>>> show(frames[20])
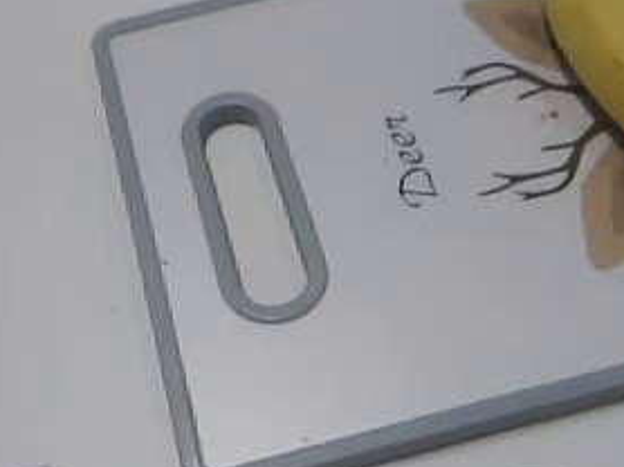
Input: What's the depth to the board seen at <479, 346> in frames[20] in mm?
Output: Approx. 375 millimeters.
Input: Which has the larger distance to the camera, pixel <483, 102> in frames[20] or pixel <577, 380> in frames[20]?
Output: Pixel <483, 102> in frames[20].
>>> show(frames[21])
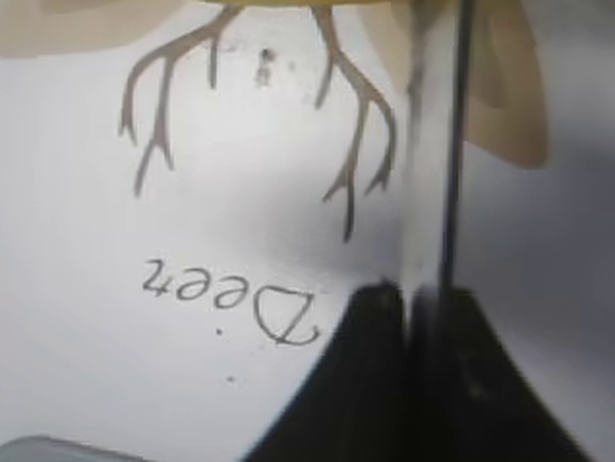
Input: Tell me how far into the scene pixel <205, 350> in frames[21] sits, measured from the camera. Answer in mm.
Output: Approx. 240 millimeters.
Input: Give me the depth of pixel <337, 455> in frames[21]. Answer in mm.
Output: Approx. 84 millimeters.
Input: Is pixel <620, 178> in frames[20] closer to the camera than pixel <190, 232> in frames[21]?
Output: No.
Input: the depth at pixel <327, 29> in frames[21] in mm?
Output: Approx. 225 millimeters.
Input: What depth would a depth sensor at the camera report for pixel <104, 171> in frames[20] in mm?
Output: Approx. 429 millimeters.
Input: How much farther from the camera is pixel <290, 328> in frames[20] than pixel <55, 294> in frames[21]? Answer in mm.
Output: 139 millimeters.
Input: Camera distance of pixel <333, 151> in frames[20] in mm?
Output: Approx. 425 millimeters.
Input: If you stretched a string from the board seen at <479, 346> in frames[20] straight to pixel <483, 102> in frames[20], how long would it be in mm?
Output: Approx. 107 millimeters.
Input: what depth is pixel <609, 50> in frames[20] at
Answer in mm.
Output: Approx. 409 millimeters.
